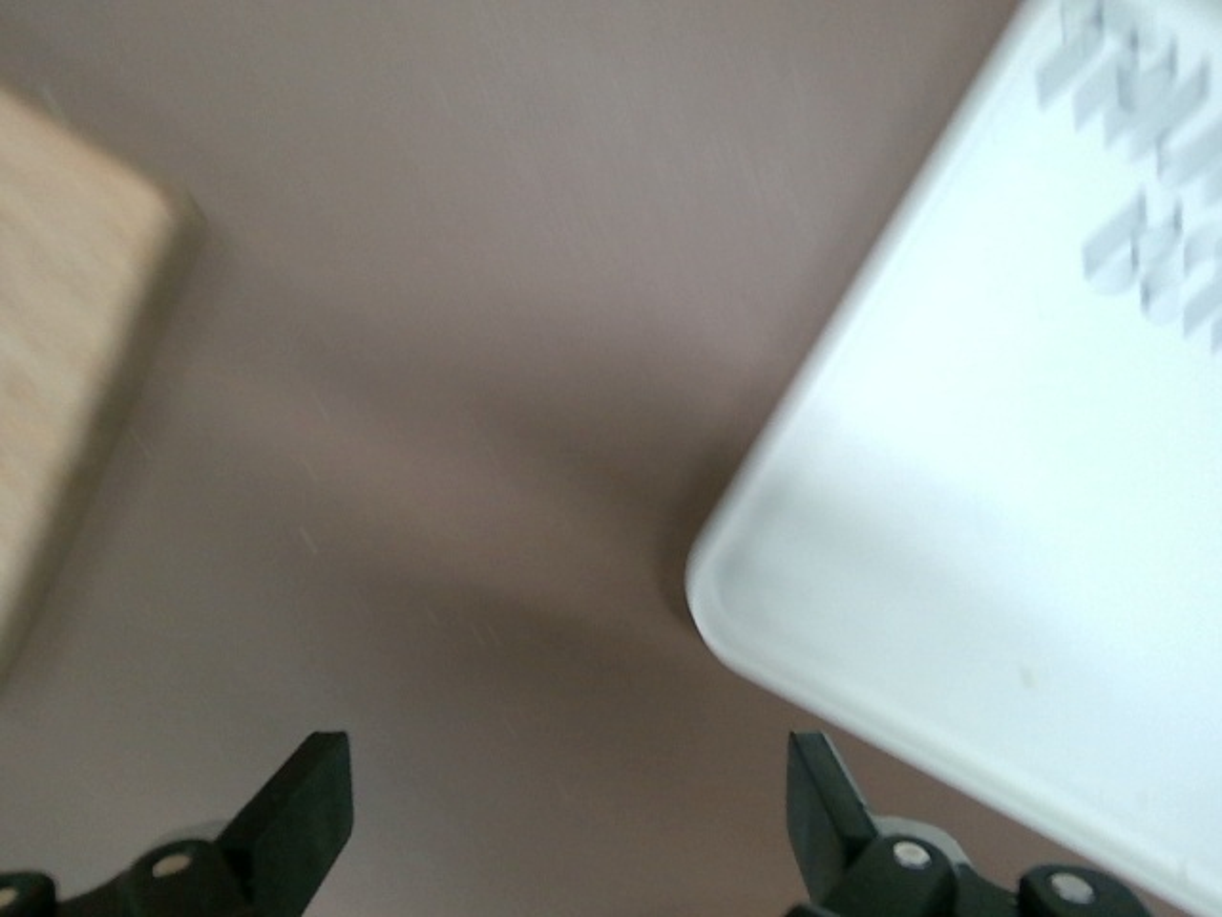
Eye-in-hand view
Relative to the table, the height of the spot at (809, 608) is 0.0 centimeters.
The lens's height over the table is 26.8 centimeters.
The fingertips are 12.4 centimeters off the table.
